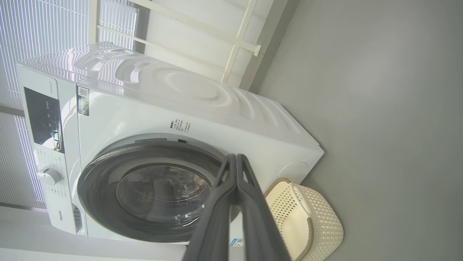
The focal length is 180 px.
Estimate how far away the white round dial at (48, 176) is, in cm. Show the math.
True size ≈ 5.5 cm
Endpoints: (43, 168), (54, 184)
Size in the image = √((54 - 43)² + (184 - 168)²) = 19 px
Distance from the camera = focal length · true size / size in the image = 180 · 5.5 / 19 = 52.1 cm
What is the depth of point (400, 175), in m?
0.397
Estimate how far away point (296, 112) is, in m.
0.821
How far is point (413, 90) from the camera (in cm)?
40.6
